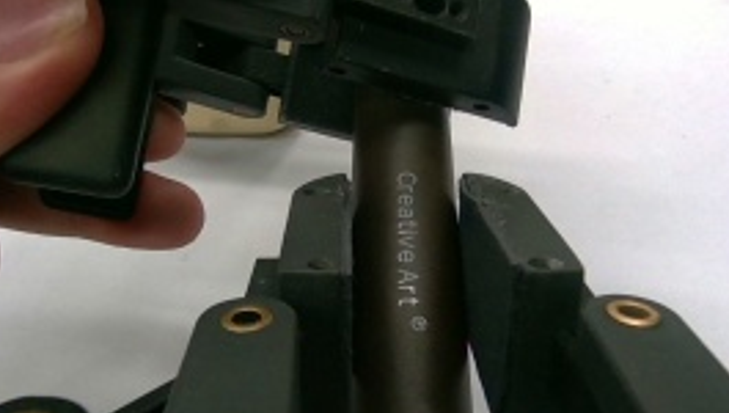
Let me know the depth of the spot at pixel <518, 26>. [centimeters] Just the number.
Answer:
10.9
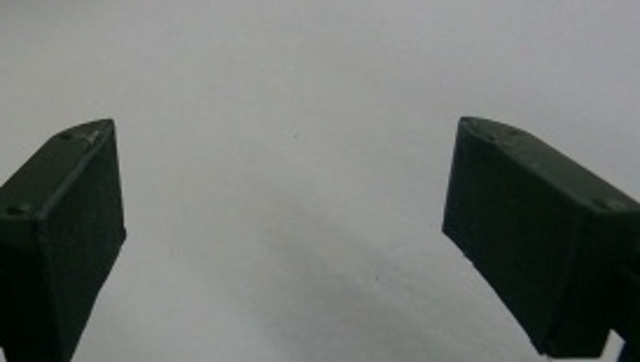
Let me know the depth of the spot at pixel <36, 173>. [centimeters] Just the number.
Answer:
7.7
